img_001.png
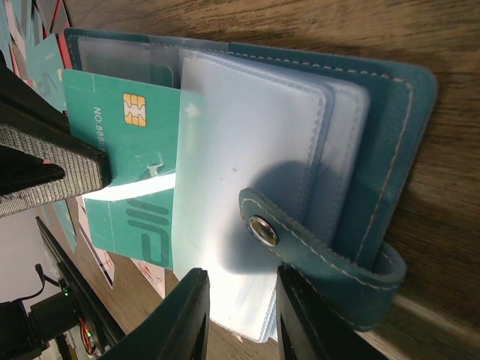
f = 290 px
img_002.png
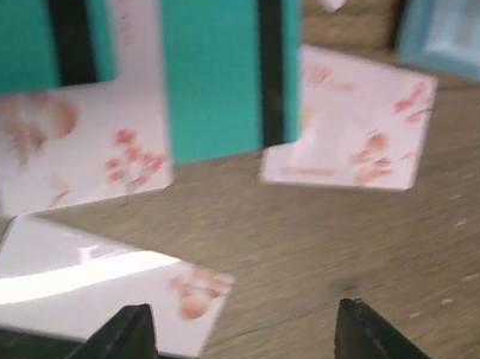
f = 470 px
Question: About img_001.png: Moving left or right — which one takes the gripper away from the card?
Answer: right

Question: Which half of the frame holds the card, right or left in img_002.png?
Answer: right

